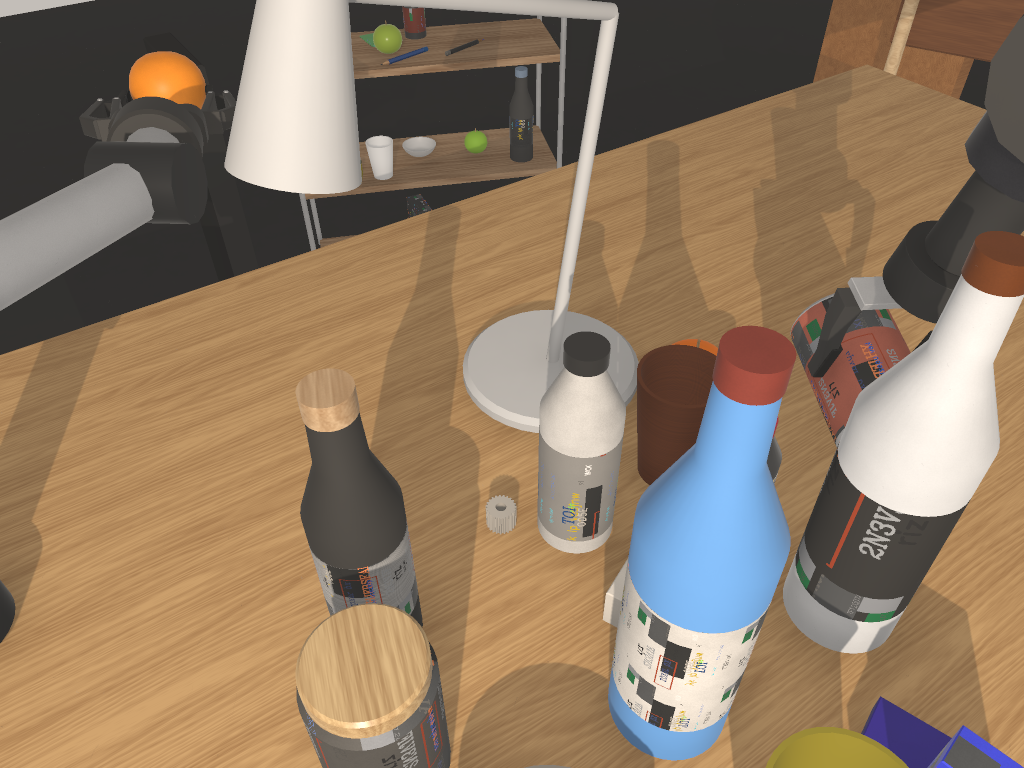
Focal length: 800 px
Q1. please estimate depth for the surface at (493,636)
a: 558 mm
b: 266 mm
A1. a: 558 mm

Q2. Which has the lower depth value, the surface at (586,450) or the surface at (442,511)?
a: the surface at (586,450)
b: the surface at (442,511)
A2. a: the surface at (586,450)

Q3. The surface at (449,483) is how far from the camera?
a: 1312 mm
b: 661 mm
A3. b: 661 mm

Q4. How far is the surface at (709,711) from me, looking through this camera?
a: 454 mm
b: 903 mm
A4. a: 454 mm

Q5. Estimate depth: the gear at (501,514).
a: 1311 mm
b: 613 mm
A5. b: 613 mm

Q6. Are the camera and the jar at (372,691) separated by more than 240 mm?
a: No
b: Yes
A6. b: Yes

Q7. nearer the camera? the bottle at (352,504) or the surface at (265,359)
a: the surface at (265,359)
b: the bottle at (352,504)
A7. b: the bottle at (352,504)

